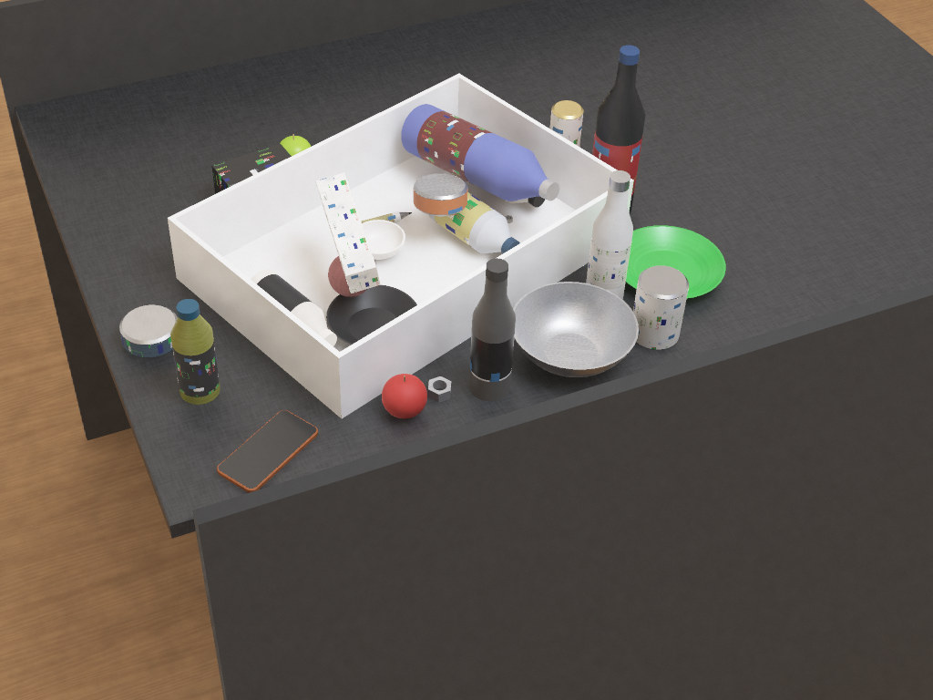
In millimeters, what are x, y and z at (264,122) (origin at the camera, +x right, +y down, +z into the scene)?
(-359, -404, 2446)

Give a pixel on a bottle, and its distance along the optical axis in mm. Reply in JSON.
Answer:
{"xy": [621, 119], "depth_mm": 2145}

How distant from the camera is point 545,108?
2.507 metres

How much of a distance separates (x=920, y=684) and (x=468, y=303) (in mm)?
1165

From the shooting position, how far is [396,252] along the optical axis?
2169 mm

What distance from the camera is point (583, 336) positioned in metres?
2.069

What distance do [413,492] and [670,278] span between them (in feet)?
2.259

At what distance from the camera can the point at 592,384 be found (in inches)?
78.89

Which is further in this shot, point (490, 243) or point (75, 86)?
point (75, 86)

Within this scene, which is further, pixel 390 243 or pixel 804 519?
pixel 390 243

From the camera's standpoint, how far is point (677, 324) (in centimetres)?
203.1

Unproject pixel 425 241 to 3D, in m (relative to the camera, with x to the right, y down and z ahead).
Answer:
(-0.065, -0.174, 2.219)

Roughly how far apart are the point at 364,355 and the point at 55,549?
4.131 feet

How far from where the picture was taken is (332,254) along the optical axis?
2.188 metres

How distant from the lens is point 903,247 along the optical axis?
225.3 centimetres

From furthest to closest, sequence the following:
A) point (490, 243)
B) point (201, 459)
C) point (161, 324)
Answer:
point (490, 243), point (161, 324), point (201, 459)

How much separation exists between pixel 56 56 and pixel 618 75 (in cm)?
100.8

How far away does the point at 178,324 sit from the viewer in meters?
1.867
